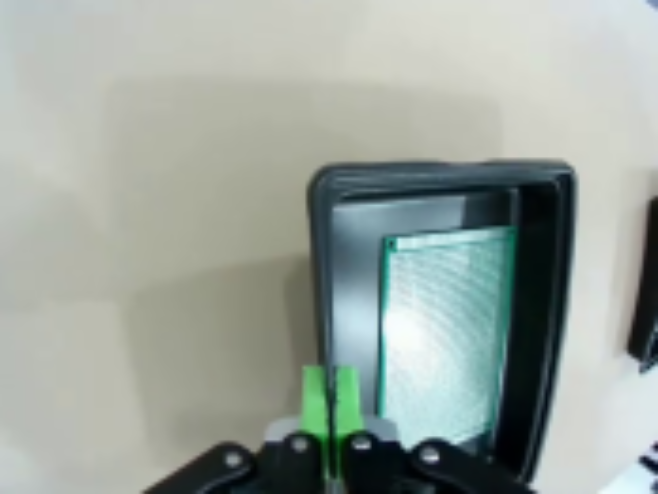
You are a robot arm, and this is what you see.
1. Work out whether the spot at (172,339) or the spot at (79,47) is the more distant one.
The spot at (172,339).
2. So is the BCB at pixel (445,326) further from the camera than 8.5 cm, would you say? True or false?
True.
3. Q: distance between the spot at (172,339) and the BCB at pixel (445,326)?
About 12.3 cm.
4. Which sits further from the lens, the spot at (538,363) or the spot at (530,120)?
The spot at (530,120).
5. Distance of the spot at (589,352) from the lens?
About 34.8 cm.
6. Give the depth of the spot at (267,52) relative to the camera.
About 18.8 cm.
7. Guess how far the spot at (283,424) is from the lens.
About 11.8 cm.
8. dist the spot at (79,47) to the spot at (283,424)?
About 16.6 cm.
